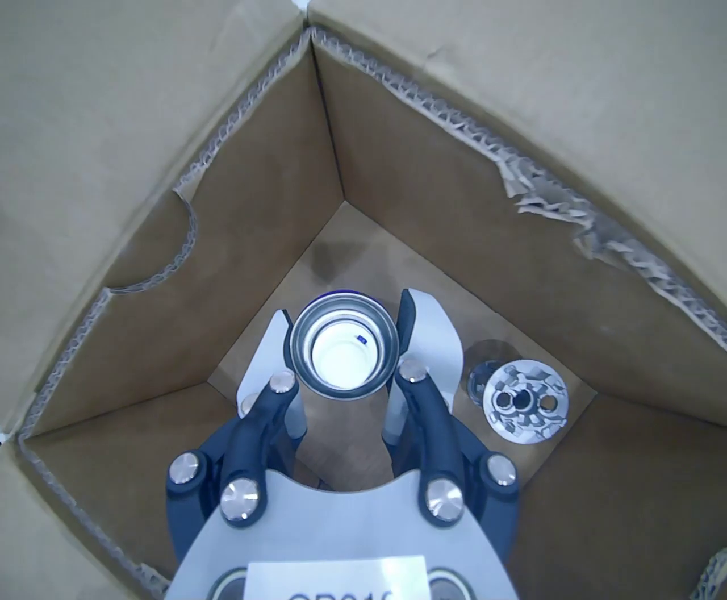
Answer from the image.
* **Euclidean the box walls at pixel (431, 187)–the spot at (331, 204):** 11.6 cm
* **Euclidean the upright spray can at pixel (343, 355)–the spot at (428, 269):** 17.4 cm
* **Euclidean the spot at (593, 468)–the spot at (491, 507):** 20.9 cm
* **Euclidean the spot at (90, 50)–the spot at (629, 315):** 23.8 cm
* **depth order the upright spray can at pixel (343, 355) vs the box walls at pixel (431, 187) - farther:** The box walls
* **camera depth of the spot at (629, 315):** 12.0 cm
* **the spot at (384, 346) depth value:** 9.6 cm
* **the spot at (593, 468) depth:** 19.4 cm
